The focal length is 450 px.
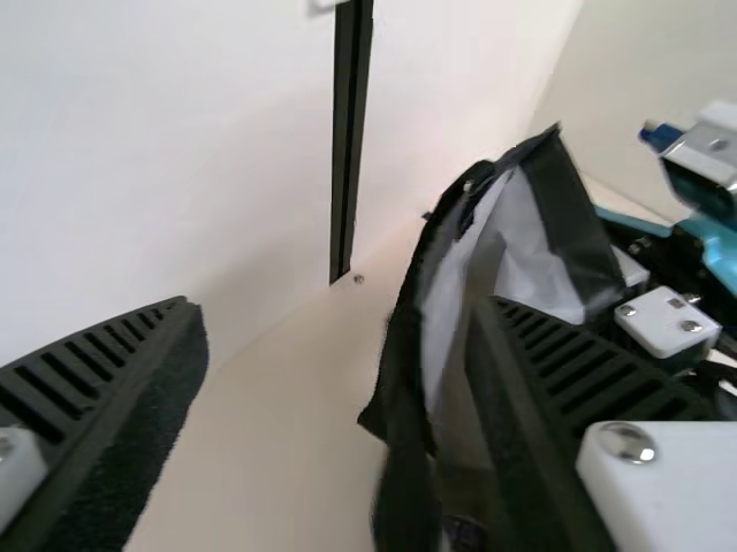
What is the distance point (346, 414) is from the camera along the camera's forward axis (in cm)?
49.0

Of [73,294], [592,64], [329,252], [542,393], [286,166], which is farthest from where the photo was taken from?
[592,64]

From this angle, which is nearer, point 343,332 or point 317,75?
point 317,75

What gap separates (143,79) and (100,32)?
33 millimetres

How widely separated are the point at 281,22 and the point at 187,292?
23.1 centimetres

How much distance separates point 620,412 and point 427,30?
0.44m

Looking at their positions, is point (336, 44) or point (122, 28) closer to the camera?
point (122, 28)

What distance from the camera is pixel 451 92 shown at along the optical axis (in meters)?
0.54

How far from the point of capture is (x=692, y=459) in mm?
61

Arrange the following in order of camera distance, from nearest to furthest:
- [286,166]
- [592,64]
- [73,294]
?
1. [73,294]
2. [286,166]
3. [592,64]

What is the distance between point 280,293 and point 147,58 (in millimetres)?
299

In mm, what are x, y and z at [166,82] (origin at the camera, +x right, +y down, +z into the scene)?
(-122, -113, 269)

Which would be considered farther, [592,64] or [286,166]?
[592,64]

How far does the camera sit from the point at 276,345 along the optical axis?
1.743ft

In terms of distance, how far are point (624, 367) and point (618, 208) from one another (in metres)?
0.78

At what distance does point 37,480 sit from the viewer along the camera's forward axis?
6.4cm

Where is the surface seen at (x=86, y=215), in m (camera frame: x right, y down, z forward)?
(-0.177, -0.034, 0.281)

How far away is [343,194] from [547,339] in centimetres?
41.1

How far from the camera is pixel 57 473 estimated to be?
6.6 centimetres

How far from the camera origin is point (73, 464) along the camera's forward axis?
68mm

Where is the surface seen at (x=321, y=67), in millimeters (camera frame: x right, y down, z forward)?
(-37, -161, 357)

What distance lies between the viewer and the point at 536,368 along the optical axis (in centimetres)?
8.9

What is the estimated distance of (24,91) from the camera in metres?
0.22
